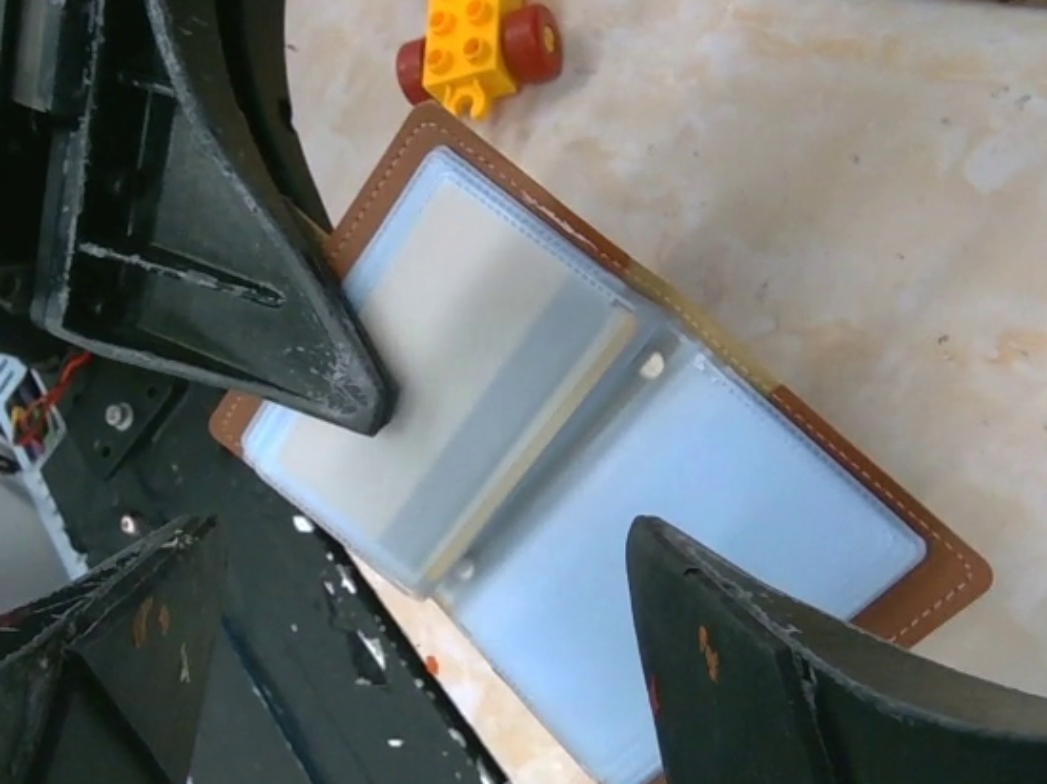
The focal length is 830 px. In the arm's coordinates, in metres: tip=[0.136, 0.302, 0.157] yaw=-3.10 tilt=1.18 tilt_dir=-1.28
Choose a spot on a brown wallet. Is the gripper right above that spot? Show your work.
Brown wallet: pixel (937, 590)
Where the gripper would land: (541, 555)
Offset right in the image ≈ 0.081 m
Offset up in the image ≈ -0.009 m
Image right, in the arm's axes = (cos(yaw), sin(yaw)) = (cos(-3.10), sin(-3.10)) = (-0.999, -0.042)
Image up, in the arm's axes = (-sin(yaw), cos(yaw)) = (0.042, -0.999)
Move = offset right × image right + offset up × image up = 0.081 × (-0.999, -0.042) + (-0.009) × (0.042, -0.999) = (-0.081, 0.006) m
Target = tip + move = (0.136, 0.302) + (-0.081, 0.006) = (0.055, 0.308) m
Length of the move = √((-0.081)² + 0.006²) = 0.081 m
Lined up (within 0.02 m)? 0.081 ≥ 0.02, so no
